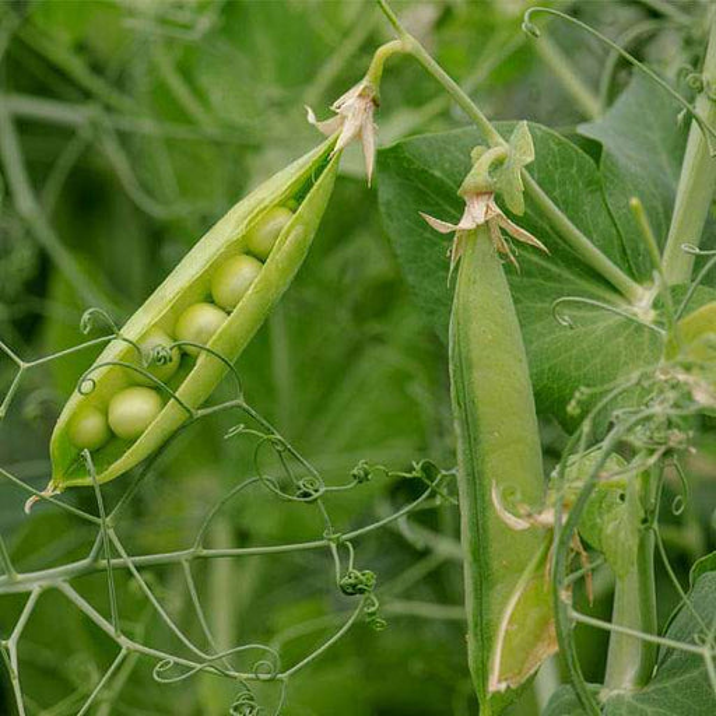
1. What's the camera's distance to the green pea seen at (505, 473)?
~32.6 cm
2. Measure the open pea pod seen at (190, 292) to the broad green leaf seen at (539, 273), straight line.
~7.0 cm
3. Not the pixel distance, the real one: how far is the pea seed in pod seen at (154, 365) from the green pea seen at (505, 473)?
~6.6 cm
